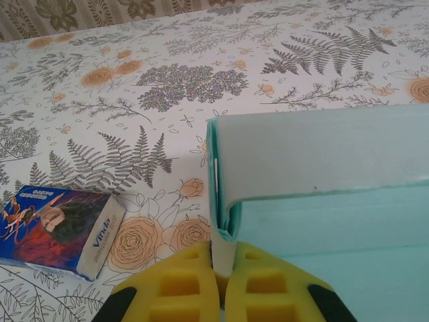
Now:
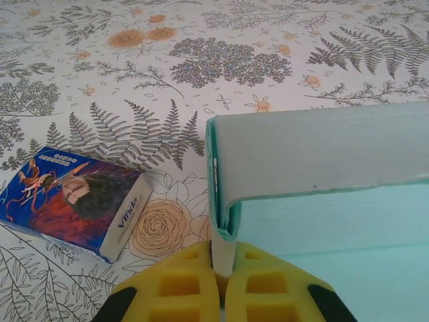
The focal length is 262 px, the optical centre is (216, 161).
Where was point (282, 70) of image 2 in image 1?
[239, 84]
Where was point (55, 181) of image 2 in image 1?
[34, 214]
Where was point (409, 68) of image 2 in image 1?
[354, 64]
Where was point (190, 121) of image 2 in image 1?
[157, 143]
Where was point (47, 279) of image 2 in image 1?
[35, 304]
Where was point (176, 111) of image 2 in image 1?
[145, 136]
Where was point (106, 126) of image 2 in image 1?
[82, 159]
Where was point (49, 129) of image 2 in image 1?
[31, 169]
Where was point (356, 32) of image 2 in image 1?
[305, 39]
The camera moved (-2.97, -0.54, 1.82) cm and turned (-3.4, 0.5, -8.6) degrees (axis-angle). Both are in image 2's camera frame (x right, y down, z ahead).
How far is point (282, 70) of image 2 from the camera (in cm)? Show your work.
Match in image 1: (239, 84)
Lens distortion: small
Corrected for the turn = (239, 84) rotated by (3.4, -0.5, 8.6) degrees = (250, 71)
Shift in x = 250 − 282 = -32 px
Pixels from centre = 250 − 216 = 34 px
Depth = (focal length × move right − pixels from centre × move ahead) ÷ shift = (262 × (-2.97) − 34 × 1.82) ÷ (-32) = (-778.14 − 61.88) ÷ (-32) = -840.02 ÷ (-32) = 26.3 cm
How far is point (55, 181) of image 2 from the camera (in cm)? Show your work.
Match in image 1: (34, 214)
Lens distortion: small
Corrected for the turn = (34, 214) rotated by (3.4, -0.5, 8.6) degrees = (27, 170)
Shift in x = 27 − 55 = -28 px
Pixels from centre = 27 − 216 = -189 px
Depth = (focal length × move right − pixels from centre × move ahead) ÷ shift = (262 × (-2.97) − (-189) × 1.82) ÷ (-28) = (-778.14 − (-343.98)) ÷ (-28) = -434.16 ÷ (-28) = 15.5 cm
